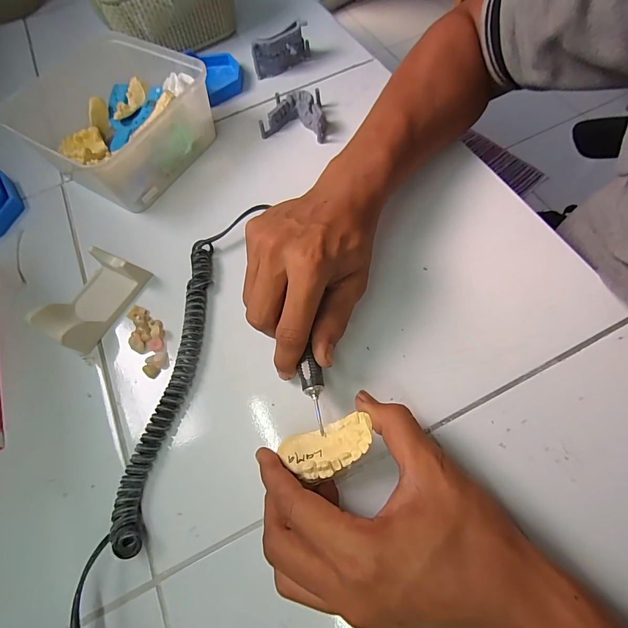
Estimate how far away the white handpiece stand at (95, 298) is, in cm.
32.1
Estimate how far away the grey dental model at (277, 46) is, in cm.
44.5
